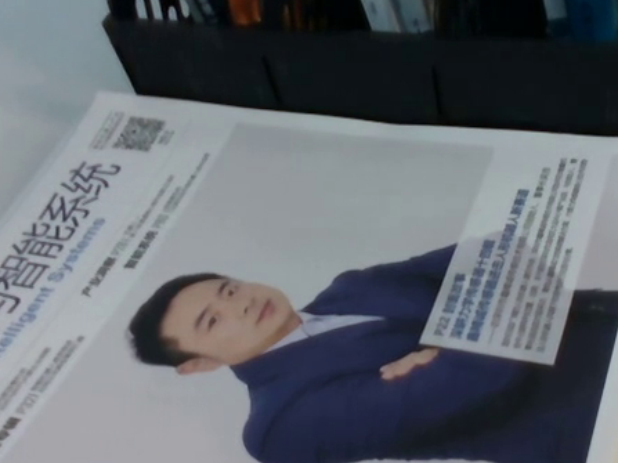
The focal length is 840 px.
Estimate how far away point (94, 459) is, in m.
0.302
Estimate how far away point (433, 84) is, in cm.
36.8
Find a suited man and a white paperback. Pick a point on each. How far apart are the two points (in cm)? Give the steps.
Suited man: at (344, 383), depth ≈ 30.6 cm
White paperback: at (314, 355), depth ≈ 31.7 cm
Difference in the image plane ≈ 1.6 cm
Depth difference = 31.7 − 30.6 = 1.1 cm
Distance = √(difference in the image plane² + depth difference²) = √(1.6² + 1.1²) = 1.9 cm
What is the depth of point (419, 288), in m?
0.330
